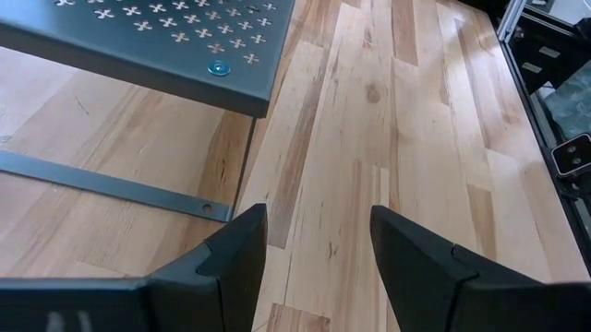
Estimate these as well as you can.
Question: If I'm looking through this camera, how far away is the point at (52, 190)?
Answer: 8.4 in.

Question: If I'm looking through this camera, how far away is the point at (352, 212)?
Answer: 10.8 in.

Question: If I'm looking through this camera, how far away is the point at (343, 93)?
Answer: 14.2 in.

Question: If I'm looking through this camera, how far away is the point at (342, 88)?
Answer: 14.4 in.

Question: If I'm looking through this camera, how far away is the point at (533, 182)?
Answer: 14.6 in.

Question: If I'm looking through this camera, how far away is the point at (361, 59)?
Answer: 16.2 in.

